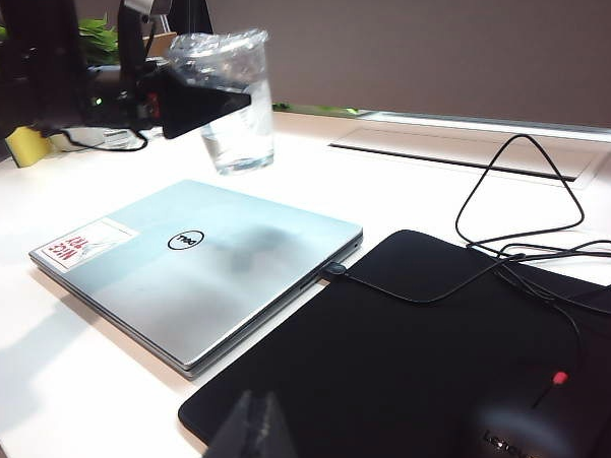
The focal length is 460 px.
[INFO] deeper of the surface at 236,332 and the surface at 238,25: surface at 238,25
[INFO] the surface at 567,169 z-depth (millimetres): 564
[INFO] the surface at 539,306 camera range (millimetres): 357
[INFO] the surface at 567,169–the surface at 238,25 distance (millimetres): 697
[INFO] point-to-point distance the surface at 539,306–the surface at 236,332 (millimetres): 235
